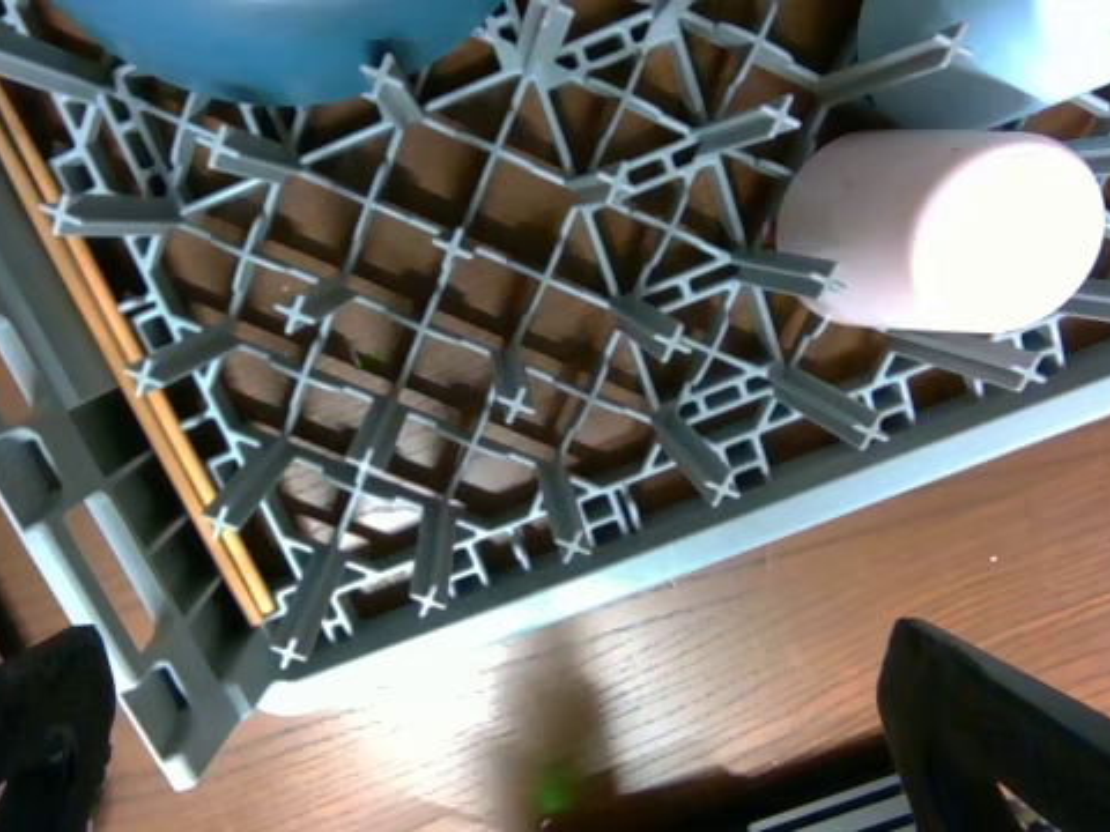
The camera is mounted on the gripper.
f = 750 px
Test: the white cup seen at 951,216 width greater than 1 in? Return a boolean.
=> True
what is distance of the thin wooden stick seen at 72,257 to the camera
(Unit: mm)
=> Its depth is about 291 mm.
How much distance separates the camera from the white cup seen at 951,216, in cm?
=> Looks like 21.4 cm.
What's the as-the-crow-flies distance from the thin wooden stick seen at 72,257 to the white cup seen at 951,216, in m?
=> 0.307 m or so.
